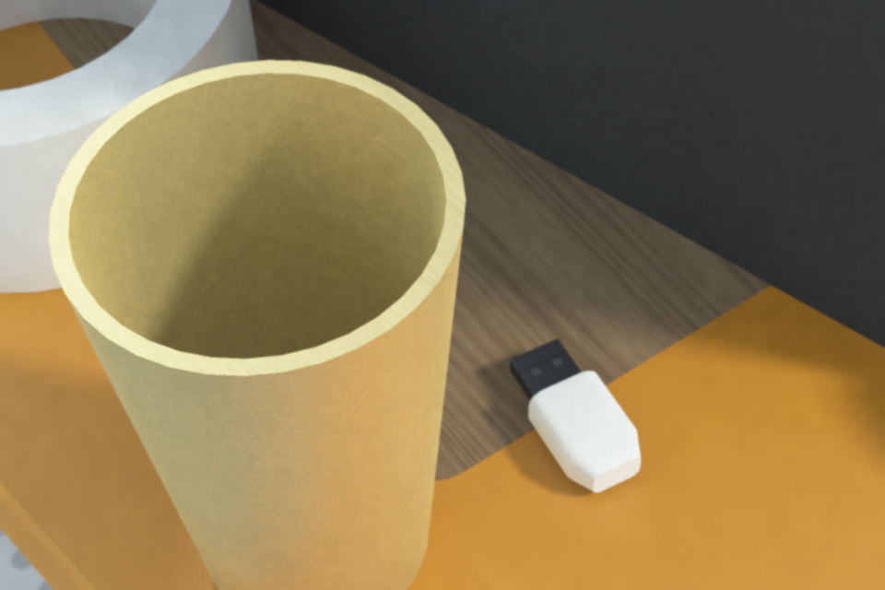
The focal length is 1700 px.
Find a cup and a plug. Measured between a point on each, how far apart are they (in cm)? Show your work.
Cup: at (273, 266), depth ≈ 31.9 cm
Plug: at (577, 418), depth ≈ 35.1 cm
Difference across the image ≈ 6.7 cm
Depth difference = 35.1 - 31.9 = 3.2 cm
Total distance = sqrt(difference across the image^2 + depth difference^2) = sqrt(6.7^2 + 3.2^2) = 7.4 cm
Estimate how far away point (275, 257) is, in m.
0.318
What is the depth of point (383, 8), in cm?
41.3
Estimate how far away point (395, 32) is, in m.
0.416
